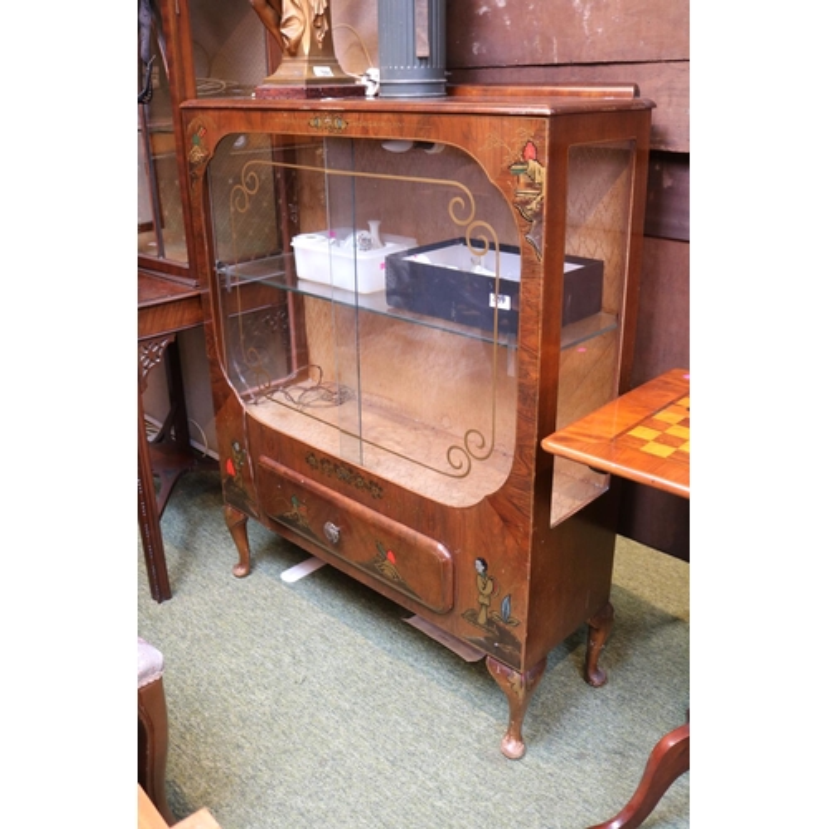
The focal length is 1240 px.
Determine whether the white plastic container is positioned at a distance of less than 4 ft from the camera. (yes/no)
no

Distance of the glass shelf from the lens, in feet?
8.3 ft, roughly.

What distance is the walnut display cabinet from the camera at, in feet?
Maybe 8.2 ft.

How far away does the cabinet glass panel at (602, 325) sit from the point where this was shot, in feet?
Depth: 7.5 ft.

Depth of the black box from the viewer, in feet?
7.5 ft.

I want to know how far point (649, 644) is from the camera. Use feet.
Roughly 8.8 ft.

I'm wondering how far the black box at (476, 290) is from point (675, 189). Use feet.
It comes to 1.4 ft.

Tell me how far it is between the cabinet glass panel at (602, 325) and the white plastic container at (345, 259). Use feet.
~1.9 ft

